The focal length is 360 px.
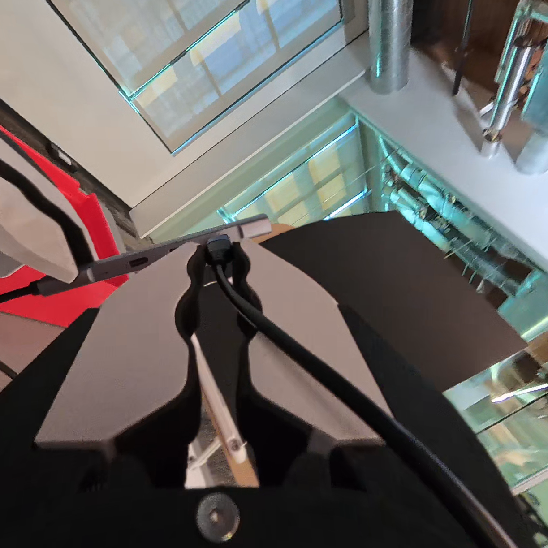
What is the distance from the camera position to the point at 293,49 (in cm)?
341.0

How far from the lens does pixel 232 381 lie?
1.424 feet

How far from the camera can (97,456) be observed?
0.194 ft

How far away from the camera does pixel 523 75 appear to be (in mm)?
2300

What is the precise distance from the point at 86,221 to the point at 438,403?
1.870 ft

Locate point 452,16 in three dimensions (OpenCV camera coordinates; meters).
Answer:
(1.485, -2.237, 3.332)

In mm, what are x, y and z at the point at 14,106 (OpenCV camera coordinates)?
(-1925, -1235, 2358)

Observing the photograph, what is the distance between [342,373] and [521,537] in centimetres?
3.4

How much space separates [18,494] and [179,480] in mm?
493

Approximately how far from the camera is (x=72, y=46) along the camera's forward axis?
91.38 inches

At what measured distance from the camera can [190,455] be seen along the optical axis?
21.64 inches

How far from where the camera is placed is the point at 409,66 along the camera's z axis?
3490 millimetres

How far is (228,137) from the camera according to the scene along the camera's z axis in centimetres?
362.3

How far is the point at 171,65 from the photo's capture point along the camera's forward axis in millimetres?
2880

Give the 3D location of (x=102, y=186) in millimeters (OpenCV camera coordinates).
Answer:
(-1729, -876, 3337)
